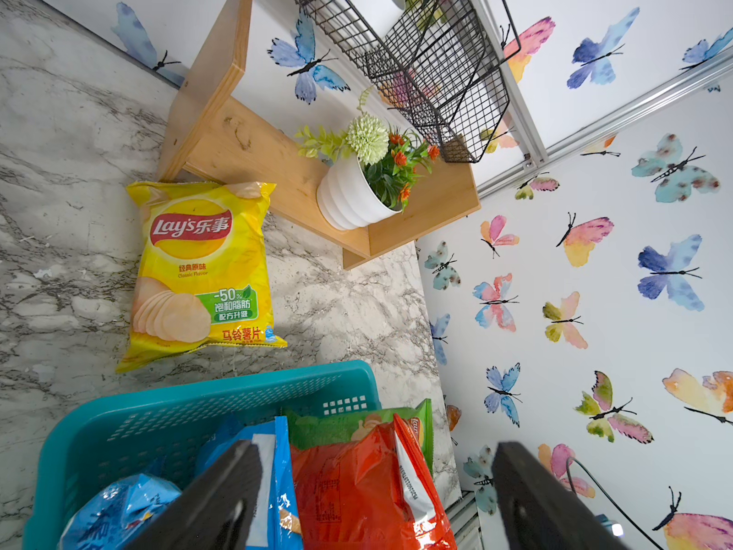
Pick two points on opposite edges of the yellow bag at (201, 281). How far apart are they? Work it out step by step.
True span ≈ 18.5 cm
Edge pixels: (201, 182), (201, 347)
Span in pixels = 347 - 182 = 165 px
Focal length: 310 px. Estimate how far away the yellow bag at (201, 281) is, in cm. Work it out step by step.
Distance = focal length · true span / span in pixels = 310 · 18.5 / 165 = 34.8 cm
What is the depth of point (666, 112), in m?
0.691
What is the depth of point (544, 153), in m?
0.777
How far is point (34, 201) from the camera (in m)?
0.308
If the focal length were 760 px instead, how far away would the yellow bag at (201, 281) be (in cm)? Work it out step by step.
Distance = focal length · true span / span in pixels = 760 · 18.5 / 165 = 85.2 cm
